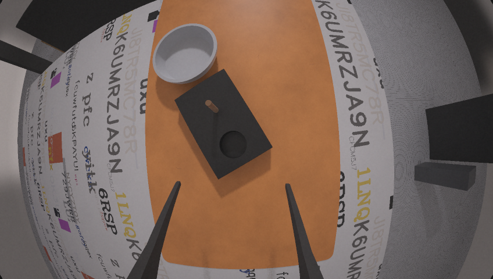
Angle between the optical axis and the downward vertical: 3 deg
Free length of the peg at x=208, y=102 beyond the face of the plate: 3.7 cm
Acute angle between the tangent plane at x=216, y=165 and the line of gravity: 90 deg
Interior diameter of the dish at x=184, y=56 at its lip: 8.5 cm
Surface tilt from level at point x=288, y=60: 0 deg
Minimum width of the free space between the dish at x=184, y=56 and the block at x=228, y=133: 0.9 cm
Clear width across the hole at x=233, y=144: 3.1 cm
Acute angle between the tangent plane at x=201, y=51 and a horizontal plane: 0 deg
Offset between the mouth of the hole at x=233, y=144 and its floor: 1.7 cm
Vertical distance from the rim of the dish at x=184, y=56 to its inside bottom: 2.1 cm
